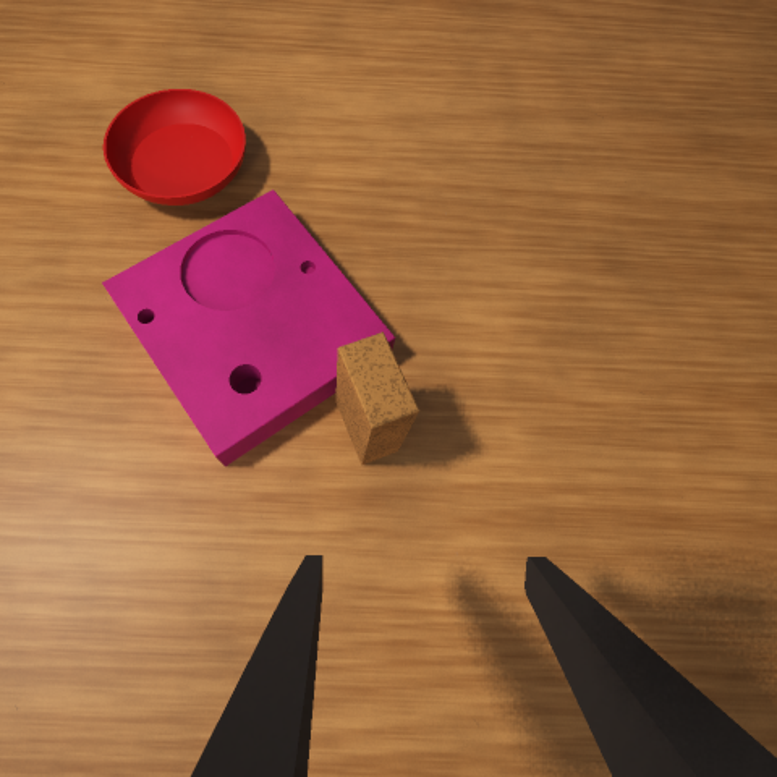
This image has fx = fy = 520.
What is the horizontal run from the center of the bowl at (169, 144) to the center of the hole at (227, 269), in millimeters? 103 mm.
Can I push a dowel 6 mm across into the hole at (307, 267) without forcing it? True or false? True.
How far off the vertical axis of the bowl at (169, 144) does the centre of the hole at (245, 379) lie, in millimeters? 171 mm.
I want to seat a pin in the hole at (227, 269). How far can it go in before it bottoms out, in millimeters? 4 mm.
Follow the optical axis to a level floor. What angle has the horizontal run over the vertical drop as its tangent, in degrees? 21°.
